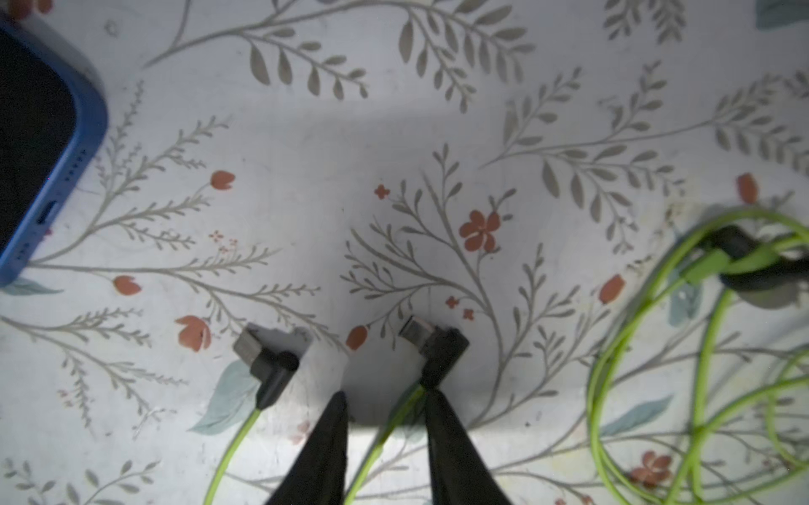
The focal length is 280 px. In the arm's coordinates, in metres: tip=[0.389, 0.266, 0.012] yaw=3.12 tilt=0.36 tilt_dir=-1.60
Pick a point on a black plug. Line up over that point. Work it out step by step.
Black plug: at (274, 367)
Where the gripper would land: (393, 407)
Error right in the image ≈ -0.036 m
Error up in the image ≈ 0.017 m
Image right, in the arm's axes = (cos(yaw), sin(yaw)) = (cos(3.12), sin(3.12)) = (-1.000, 0.022)
Image up, in the arm's axes = (-sin(yaw), cos(yaw)) = (-0.022, -1.000)
Move = error right * image right + error up * image up = -0.036 * (-1.000, 0.022) + 0.017 * (-0.022, -1.000) = (0.036, -0.018) m
New position = tip + move = (0.389, 0.266) + (0.036, -0.018) = (0.425, 0.248) m
Distance to move = sqrt(0.036^2 + (-0.018)^2) = 0.040 m
Already lined up (within 0.02 m)? 0.040 >= 0.02, so no
